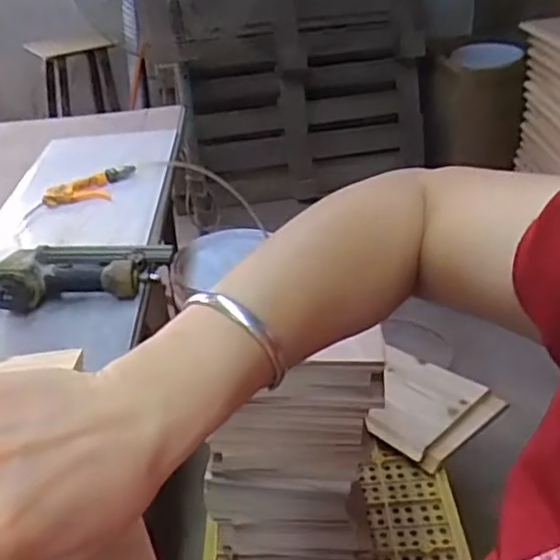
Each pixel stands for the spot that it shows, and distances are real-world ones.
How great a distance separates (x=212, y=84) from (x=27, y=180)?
1.24 metres

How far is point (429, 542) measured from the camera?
1.01 metres

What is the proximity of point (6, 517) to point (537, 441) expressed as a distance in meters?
0.21

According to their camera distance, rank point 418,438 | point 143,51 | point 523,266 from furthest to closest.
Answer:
1. point 143,51
2. point 418,438
3. point 523,266

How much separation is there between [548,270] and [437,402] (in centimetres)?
94.3

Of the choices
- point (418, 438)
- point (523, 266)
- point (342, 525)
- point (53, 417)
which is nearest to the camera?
point (53, 417)

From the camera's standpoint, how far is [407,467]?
1128 mm

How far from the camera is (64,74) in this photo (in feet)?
8.56

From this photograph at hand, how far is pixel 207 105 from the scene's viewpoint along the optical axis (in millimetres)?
2585

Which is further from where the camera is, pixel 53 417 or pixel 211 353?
pixel 211 353

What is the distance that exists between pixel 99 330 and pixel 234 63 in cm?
187.9

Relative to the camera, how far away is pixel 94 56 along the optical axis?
2583mm

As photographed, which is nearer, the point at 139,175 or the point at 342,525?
the point at 342,525

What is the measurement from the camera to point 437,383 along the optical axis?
125.9 centimetres

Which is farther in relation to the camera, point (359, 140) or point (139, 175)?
point (359, 140)

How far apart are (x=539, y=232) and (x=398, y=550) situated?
82.3 cm

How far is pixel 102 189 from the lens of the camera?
1234mm

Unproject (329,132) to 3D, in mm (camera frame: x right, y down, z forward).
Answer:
(198, -594, 2694)

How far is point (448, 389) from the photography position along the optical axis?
1249mm

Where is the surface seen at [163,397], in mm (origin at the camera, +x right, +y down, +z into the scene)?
(-53, 53, 299)

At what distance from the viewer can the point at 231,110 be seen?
2.63 m

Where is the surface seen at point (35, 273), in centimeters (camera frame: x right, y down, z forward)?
(-33.2, -0.9, 89.3)

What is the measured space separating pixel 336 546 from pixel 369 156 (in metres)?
2.16
